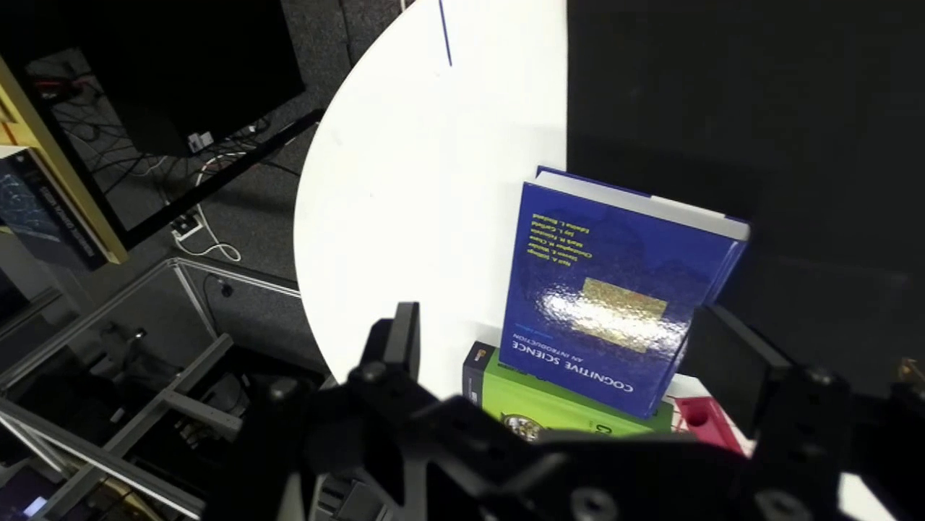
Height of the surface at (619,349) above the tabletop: 37mm
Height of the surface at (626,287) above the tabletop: 36mm
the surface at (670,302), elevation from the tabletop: 37mm
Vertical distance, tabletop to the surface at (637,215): 34mm
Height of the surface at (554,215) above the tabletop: 34mm
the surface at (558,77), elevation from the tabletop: 0mm
